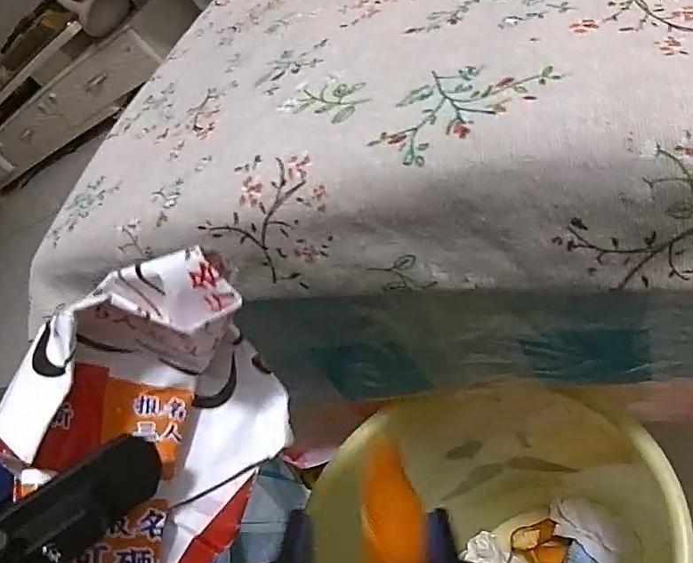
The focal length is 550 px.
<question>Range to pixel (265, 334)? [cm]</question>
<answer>25.1</answer>
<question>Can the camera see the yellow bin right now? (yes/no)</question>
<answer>yes</answer>
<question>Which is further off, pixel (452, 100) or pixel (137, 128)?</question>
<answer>pixel (137, 128)</answer>
